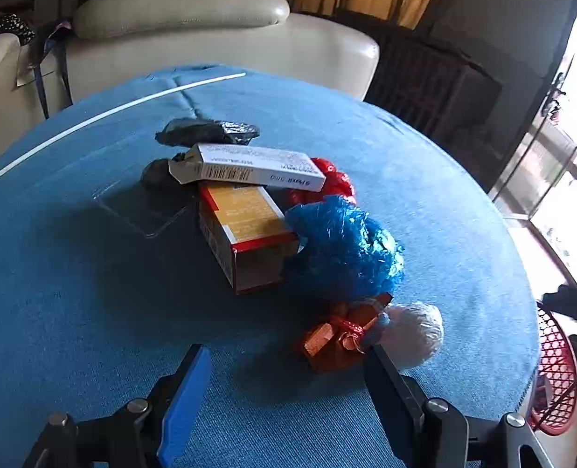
- lens-to-point (171, 131) distance: 22 cm
- distance from camera to point (341, 444): 14 cm
- depth of point (515, 288): 28 cm
- proximity winner point (45, 353) vs point (343, 153): point (45, 353)
- measured depth of point (423, 137): 56 cm
- 3D distance between point (45, 353) and point (171, 131): 20 cm
- d(point (121, 348), point (423, 137)): 65 cm
